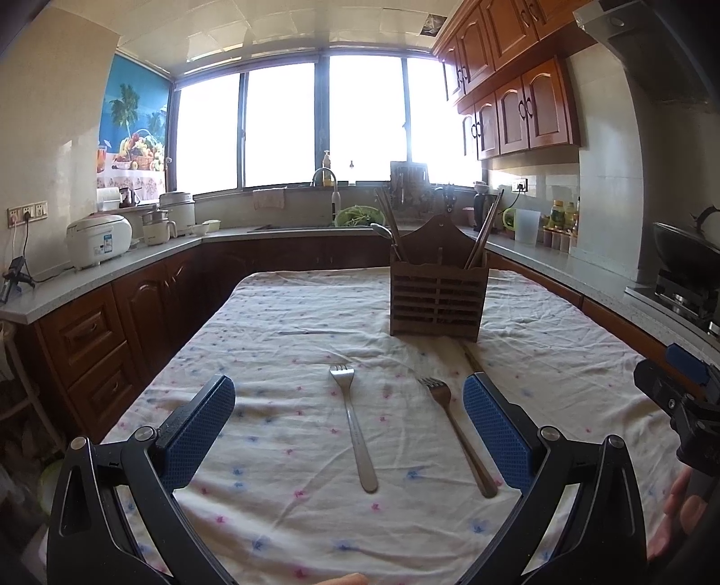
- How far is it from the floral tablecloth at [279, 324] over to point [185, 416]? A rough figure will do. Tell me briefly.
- ~40 cm
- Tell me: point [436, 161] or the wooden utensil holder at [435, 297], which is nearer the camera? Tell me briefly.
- The wooden utensil holder at [435, 297].
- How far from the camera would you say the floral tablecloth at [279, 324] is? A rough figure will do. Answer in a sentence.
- It's about 46 cm away.
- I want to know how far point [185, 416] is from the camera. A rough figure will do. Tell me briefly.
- Somewhere near 7 cm.
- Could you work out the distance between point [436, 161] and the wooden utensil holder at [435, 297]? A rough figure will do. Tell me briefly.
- ~194 cm
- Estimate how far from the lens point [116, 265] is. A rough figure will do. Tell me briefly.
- About 83 cm from the camera.
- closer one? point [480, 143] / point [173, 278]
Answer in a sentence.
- Point [173, 278] is nearer the lens.
